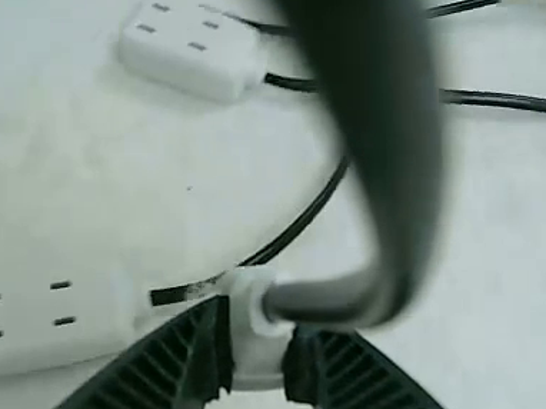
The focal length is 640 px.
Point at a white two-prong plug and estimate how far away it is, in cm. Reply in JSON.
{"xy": [52, 313], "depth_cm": 20.4}
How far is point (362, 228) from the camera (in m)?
0.233
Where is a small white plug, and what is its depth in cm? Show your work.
Position in the image: (187, 46)
Edges: (128, 23), (263, 75)
Size in pixels = √((263 − 128)² + (75 − 23)²) = 145 px
True size ≈ 5.4 cm
Distance = focal length × true size / size in pixels = 640 × 5.4 / 145 = 23.8 cm
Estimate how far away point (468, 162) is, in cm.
24.5
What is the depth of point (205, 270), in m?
0.224
